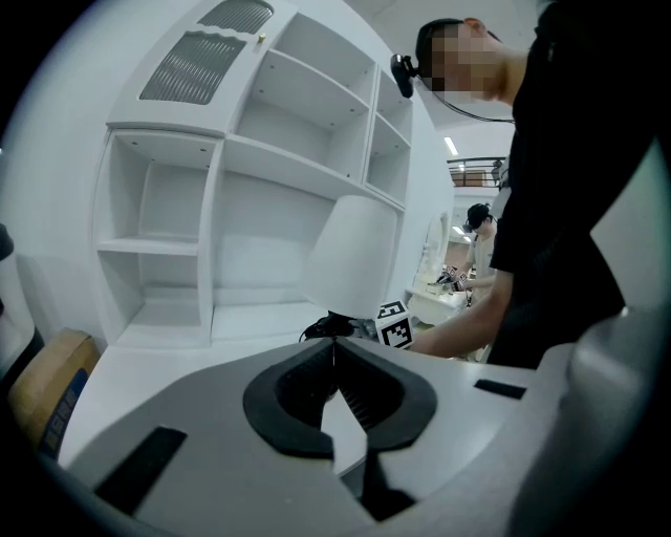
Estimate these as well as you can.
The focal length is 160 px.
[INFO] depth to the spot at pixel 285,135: 20.4 inches
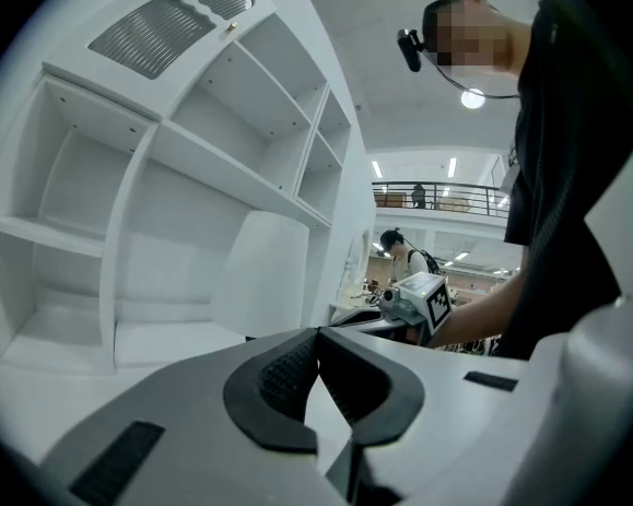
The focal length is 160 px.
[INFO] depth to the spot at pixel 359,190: 67.1 inches
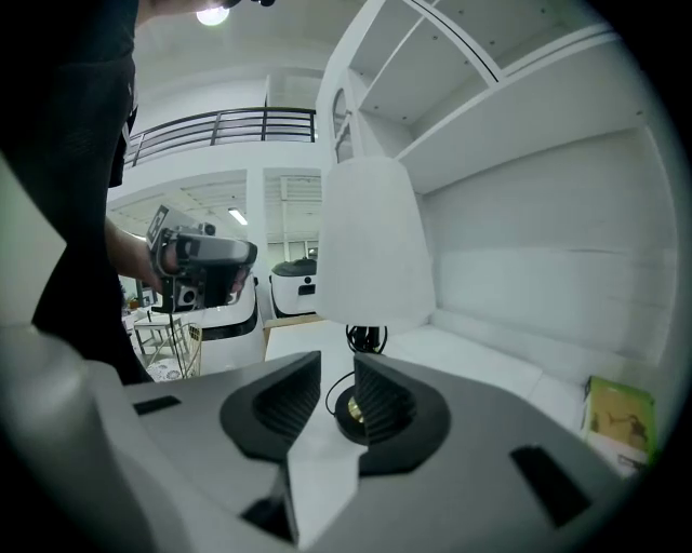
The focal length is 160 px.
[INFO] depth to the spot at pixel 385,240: 6.0 inches
